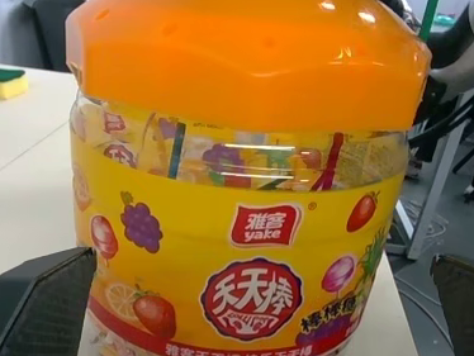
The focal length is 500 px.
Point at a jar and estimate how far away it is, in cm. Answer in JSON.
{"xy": [251, 93], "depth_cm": 11.8}
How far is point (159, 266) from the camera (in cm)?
14.8
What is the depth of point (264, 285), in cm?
14.8
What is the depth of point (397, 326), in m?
0.320
